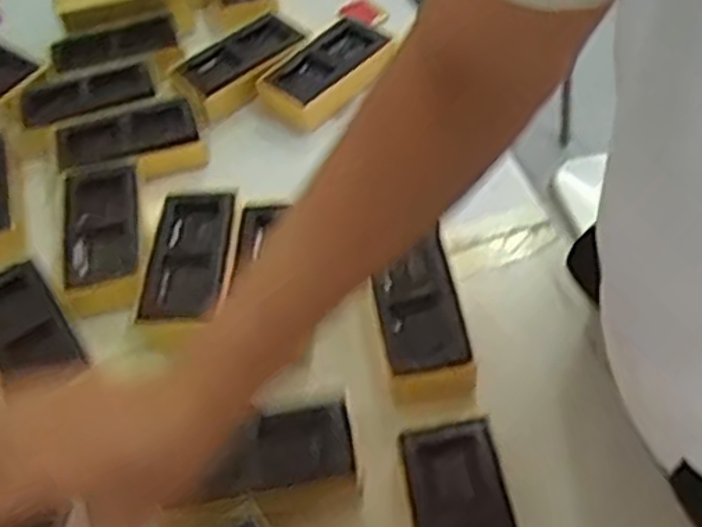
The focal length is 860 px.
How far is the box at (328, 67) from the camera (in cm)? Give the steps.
Opposite edges: (271, 115), (384, 31)
True size ≈ 11.9 cm
Size in the image = √((384 - 271)² + (115 - 31)²) = 141 px
Distance = focal length × true size / size in the image = 860 × 11.9 / 141 = 72.6 cm
